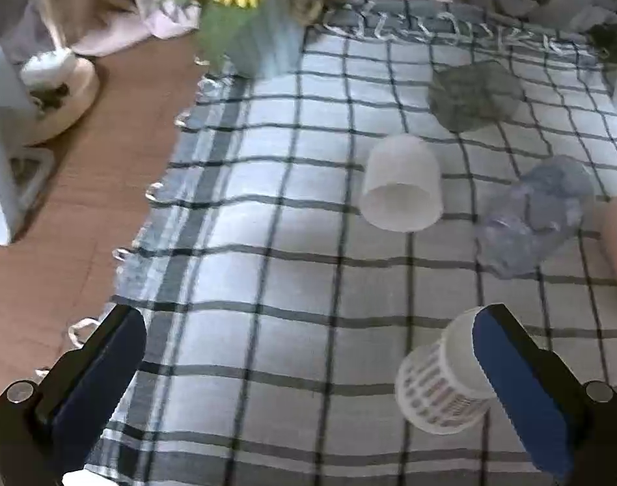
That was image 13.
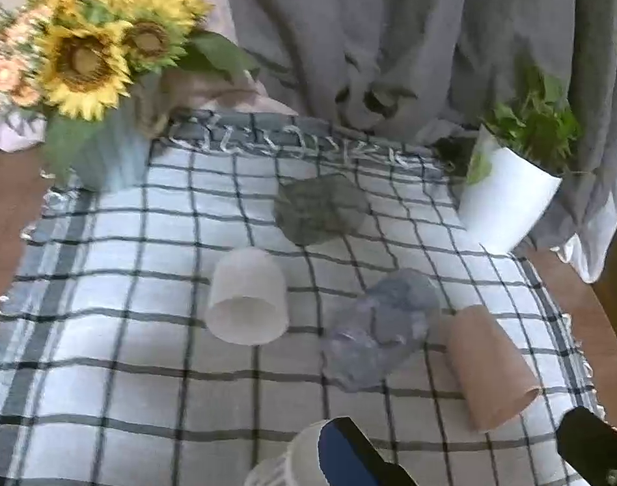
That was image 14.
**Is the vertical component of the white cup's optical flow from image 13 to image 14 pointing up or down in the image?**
down

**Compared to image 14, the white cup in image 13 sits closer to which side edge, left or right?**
right

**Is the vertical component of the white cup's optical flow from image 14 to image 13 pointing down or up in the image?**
up

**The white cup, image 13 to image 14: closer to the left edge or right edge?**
left edge

